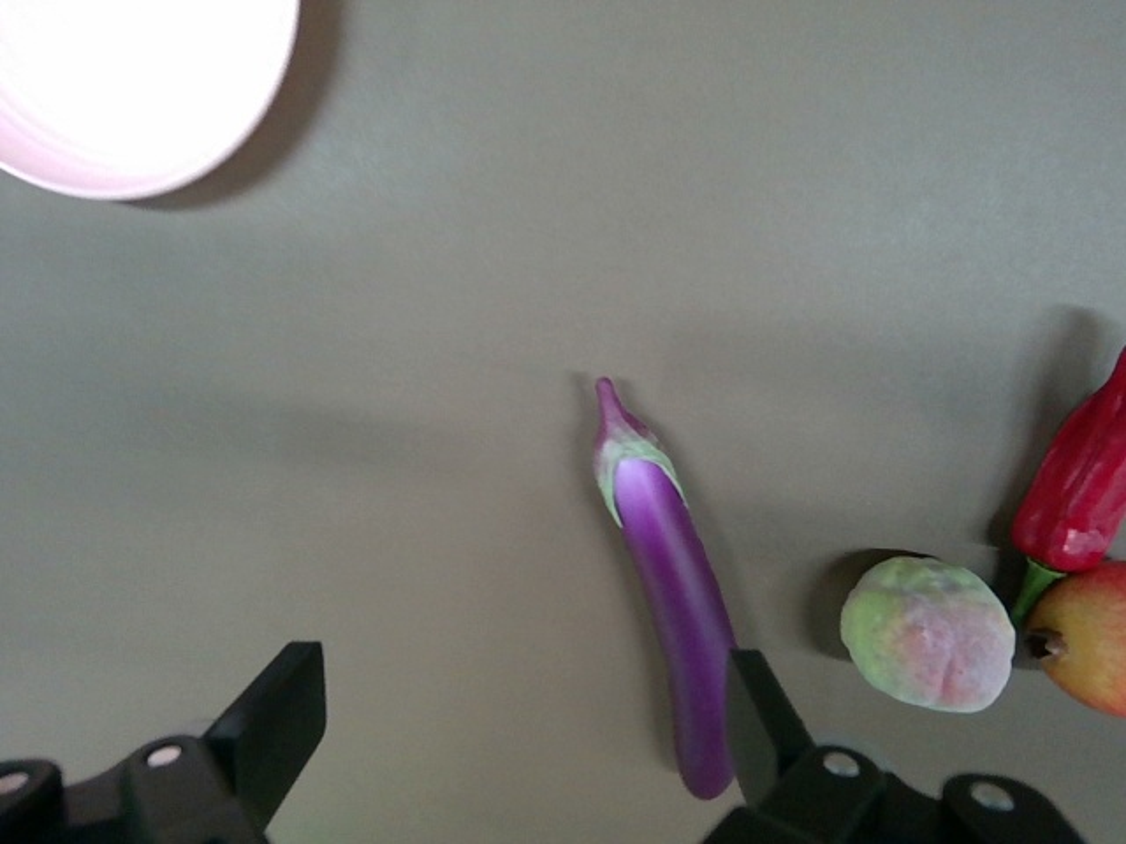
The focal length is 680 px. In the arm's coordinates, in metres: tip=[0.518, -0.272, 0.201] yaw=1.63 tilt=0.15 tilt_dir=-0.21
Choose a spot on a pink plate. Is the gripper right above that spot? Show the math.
Pink plate: pixel (127, 95)
Where the gripper would land: (564, 456)
Error right in the picture ~ -0.200 m
Error up in the picture ~ 0.181 m
Picture right, in the arm's axes = (cos(yaw), sin(yaw)) = (cos(1.63), sin(1.63)) = (-0.059, 0.998)
Picture up, in the arm's axes = (-sin(yaw), cos(yaw)) = (-0.998, -0.059)
Move = error right * picture right + error up * picture up = -0.200 * (-0.059, 0.998) + 0.181 * (-0.998, -0.059) = (-0.169, -0.210) m
Target = tip + move = (0.518, -0.272) + (-0.169, -0.210) = (0.349, -0.482) m
Distance to move = sqrt((-0.169)**2 + (-0.210)**2) = 0.270 m
Lined up (within 0.02 m)? 0.270 >= 0.02, so no
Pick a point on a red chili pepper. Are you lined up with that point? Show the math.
Red chili pepper: pixel (1074, 509)
Where the gripper would land: (564, 456)
Error right in the picture ~ 0.251 m
Error up in the picture ~ -0.022 m
Picture right, in the arm's axes = (cos(yaw), sin(yaw)) = (cos(1.63), sin(1.63)) = (-0.059, 0.998)
Picture up, in the arm's axes = (-sin(yaw), cos(yaw)) = (-0.998, -0.059)
Move = error right * picture right + error up * picture up = 0.251 * (-0.059, 0.998) + (-0.022) * (-0.998, -0.059) = (0.007, 0.252) m
Target = tip + move = (0.518, -0.272) + (0.007, 0.252) = (0.525, -0.020) m
Distance to move = sqrt(0.007**2 + 0.252**2) = 0.252 m
Lined up (within 0.02 m)? 0.252 >= 0.02, so no
